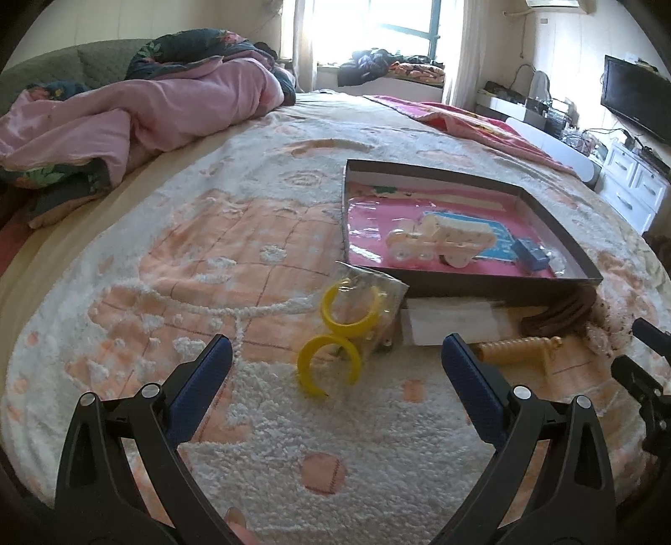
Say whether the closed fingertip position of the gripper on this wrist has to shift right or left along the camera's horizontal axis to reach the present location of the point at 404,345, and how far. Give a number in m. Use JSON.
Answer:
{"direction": "right", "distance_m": 0.046}

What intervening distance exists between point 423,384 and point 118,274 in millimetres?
282

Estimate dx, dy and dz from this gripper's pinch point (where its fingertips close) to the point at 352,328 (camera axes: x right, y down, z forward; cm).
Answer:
(1.0, -0.2, 0.8)

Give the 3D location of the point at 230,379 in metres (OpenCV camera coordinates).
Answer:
(-0.063, 0.068, 0.137)

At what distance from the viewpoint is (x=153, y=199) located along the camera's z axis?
0.308 meters

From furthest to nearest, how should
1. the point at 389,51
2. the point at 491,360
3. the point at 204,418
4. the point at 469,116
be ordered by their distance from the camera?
the point at 389,51
the point at 469,116
the point at 491,360
the point at 204,418

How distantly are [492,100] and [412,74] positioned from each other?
0.897m

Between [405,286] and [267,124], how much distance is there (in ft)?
2.049

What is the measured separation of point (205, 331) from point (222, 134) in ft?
1.933

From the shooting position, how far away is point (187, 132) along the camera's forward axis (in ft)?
1.593

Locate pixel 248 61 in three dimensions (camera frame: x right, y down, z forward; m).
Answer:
(-0.268, -0.635, 0.578)

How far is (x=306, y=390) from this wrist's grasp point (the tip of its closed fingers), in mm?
40

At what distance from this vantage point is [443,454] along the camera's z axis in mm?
105

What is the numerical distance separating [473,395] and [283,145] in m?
0.527

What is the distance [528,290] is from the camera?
176 millimetres

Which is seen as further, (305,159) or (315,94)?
(315,94)

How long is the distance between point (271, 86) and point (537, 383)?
0.948 meters

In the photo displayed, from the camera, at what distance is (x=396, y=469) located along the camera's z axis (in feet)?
0.331

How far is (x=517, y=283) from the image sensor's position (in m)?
0.170

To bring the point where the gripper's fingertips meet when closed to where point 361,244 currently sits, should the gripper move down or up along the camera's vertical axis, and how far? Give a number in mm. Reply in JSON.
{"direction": "up", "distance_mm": 57}

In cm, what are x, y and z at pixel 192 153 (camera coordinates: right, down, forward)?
(-30.4, -24.3, 45.6)

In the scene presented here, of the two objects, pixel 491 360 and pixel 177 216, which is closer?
pixel 491 360

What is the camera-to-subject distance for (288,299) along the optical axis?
0.191 meters

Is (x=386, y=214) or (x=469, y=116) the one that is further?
(x=469, y=116)

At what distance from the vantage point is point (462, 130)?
660 millimetres

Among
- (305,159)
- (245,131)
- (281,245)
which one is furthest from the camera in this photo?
(245,131)

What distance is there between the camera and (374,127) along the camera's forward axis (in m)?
0.641
